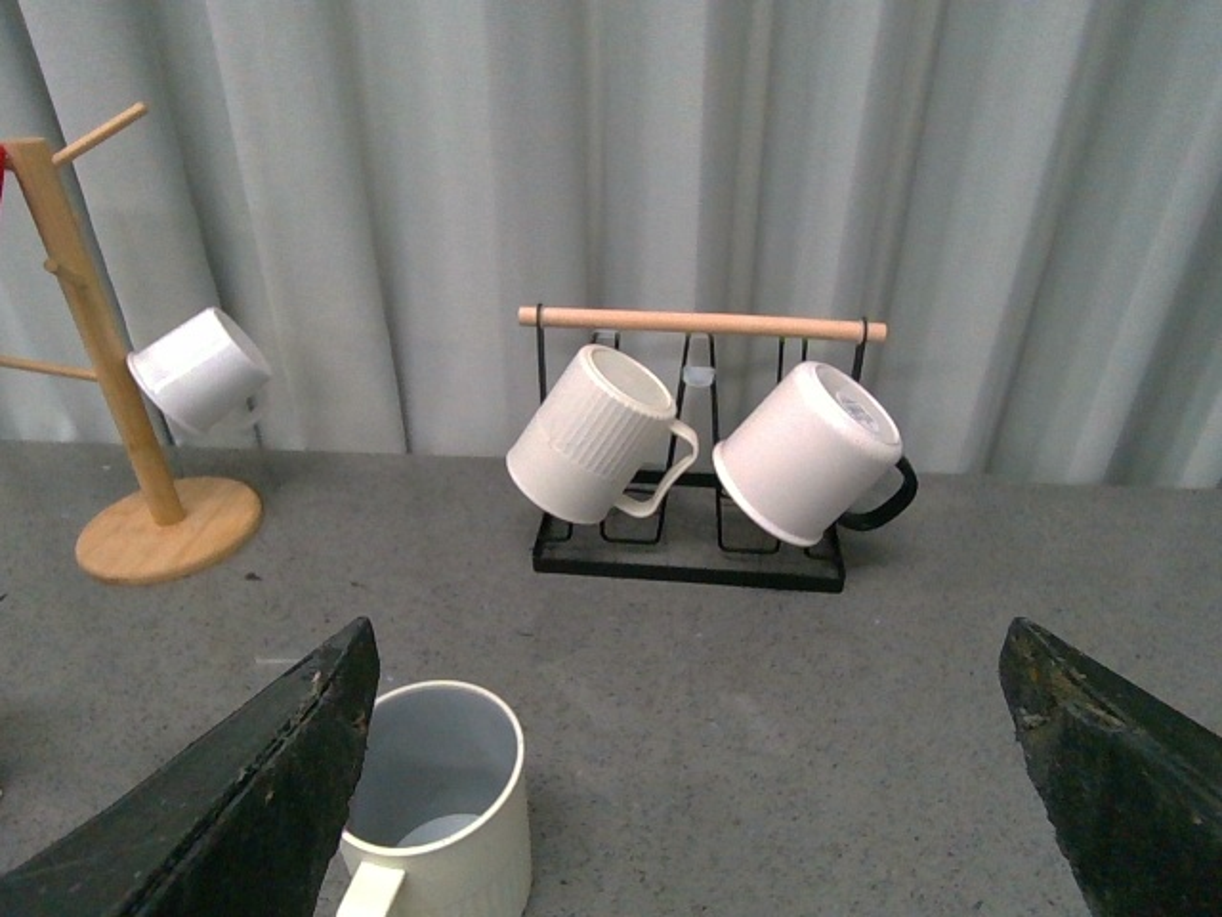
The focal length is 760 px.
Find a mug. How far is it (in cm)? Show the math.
Position in the image: (604, 415)
Opposite edges: (557, 517), (655, 379)
Size in pixels = sqrt((655 - 557)^2 + (517 - 379)^2) = 169 px
Real size ≈ 11.4 cm
Distance = focal length * real size / size in pixels = 760 * 11.4 / 169 = 51.3 cm
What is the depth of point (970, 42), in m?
0.538
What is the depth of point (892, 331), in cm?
65.9
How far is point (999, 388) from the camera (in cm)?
65.2
